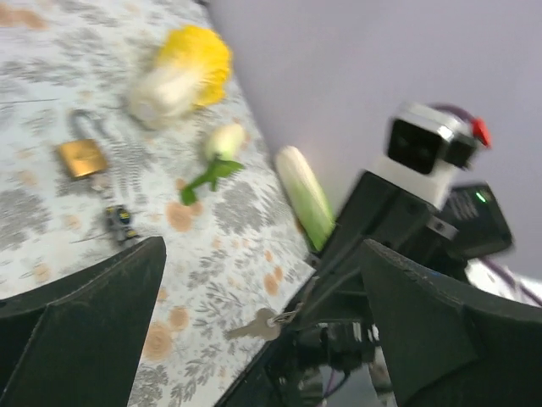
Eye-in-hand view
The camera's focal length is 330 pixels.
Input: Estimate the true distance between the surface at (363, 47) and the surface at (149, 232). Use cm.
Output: Around 58.5 cm
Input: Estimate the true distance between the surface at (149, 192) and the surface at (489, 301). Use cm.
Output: Around 42.9 cm
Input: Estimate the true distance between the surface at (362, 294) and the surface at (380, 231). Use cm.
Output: Around 4.7 cm
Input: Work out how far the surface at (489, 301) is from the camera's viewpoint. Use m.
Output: Around 0.080 m
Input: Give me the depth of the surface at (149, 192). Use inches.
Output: Around 17.7 in
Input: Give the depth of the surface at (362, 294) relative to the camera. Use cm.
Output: Around 23.5 cm
